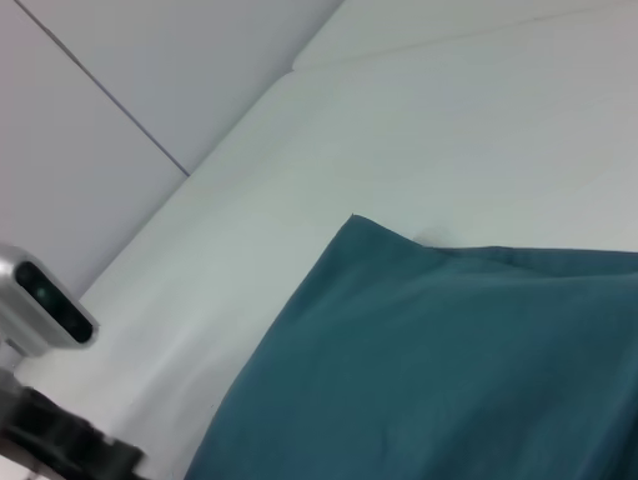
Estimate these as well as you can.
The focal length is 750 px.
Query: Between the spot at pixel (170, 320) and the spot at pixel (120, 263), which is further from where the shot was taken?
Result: It's the spot at pixel (120, 263).
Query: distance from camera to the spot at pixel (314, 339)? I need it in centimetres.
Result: It's about 45.6 cm away.
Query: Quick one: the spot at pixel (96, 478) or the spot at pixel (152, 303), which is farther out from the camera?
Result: The spot at pixel (152, 303) is farther.
